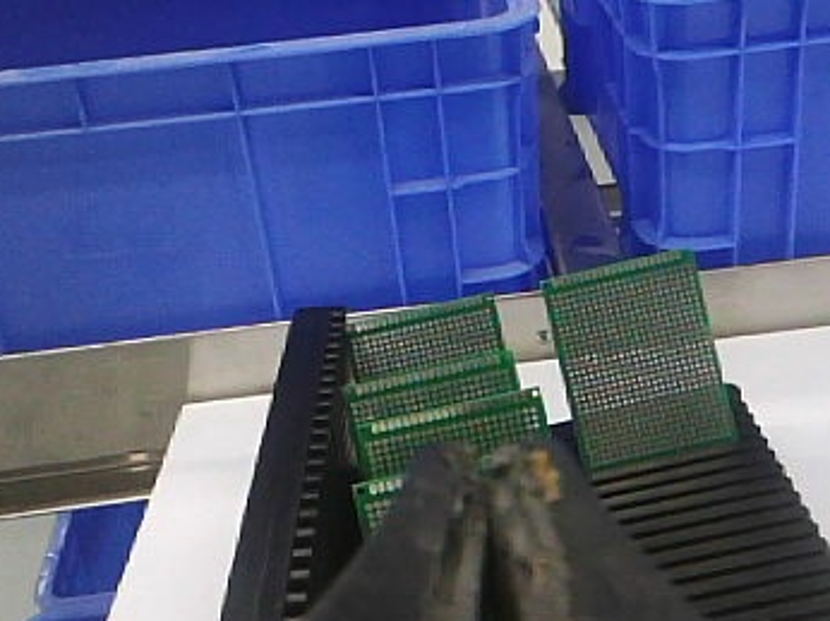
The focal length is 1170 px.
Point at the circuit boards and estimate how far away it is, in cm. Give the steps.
Location: (639, 360)
Edges: (616, 265), (662, 456)
Apparent size = sqrt((662 - 616)^2 + (456 - 265)^2) = 196 px
Physical size ≈ 7.4 cm
Depth = focal length * physical size / apparent size = 1170 * 7.4 / 196 = 44.2 cm
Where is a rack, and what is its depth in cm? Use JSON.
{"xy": [771, 571], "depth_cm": 37.2}
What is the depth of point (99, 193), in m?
0.558
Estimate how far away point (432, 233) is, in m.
0.586
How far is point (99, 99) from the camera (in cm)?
53.1
